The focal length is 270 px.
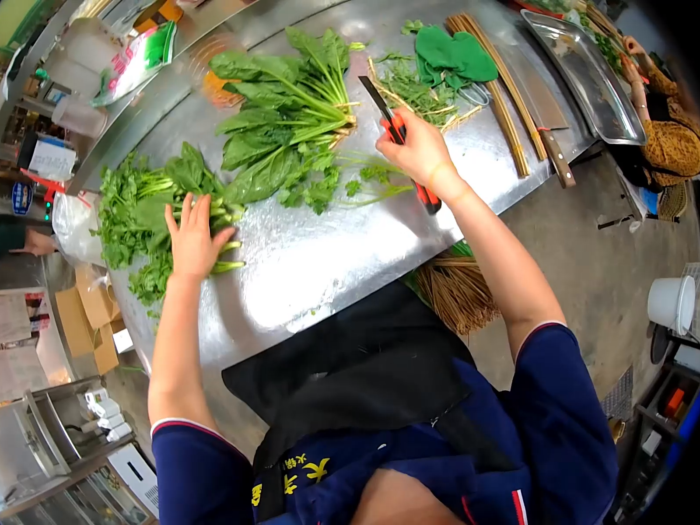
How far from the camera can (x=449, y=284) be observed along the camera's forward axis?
34.12 inches

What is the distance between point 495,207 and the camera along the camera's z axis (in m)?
0.396

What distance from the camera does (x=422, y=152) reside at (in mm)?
282

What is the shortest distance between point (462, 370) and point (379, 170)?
300 mm

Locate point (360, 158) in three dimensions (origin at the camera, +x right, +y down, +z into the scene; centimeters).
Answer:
(2.1, -17.1, 42.3)

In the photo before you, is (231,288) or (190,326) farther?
(231,288)

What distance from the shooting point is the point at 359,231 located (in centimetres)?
41.3

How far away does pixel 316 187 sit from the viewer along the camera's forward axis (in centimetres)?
41.4

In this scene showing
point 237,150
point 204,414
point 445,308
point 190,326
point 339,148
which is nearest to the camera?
point 204,414

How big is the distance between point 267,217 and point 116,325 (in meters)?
1.366

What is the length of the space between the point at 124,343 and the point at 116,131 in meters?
1.029

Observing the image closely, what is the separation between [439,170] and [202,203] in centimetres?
37.1

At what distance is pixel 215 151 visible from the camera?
45.4 centimetres

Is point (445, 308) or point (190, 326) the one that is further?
point (445, 308)

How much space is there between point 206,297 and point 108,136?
0.559m

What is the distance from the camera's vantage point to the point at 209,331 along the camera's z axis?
0.442 m

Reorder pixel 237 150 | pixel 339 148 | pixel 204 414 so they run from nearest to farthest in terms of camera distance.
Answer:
pixel 204 414 → pixel 237 150 → pixel 339 148

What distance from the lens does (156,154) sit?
477 mm

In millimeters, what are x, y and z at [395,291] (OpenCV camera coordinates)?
(84, 53, 494)

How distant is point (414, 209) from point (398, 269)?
0.315 ft

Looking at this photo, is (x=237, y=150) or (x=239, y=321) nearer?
(x=237, y=150)

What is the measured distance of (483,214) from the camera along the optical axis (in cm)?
27.4

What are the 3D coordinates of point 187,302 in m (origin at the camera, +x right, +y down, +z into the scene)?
(-0.223, 0.056, 0.321)
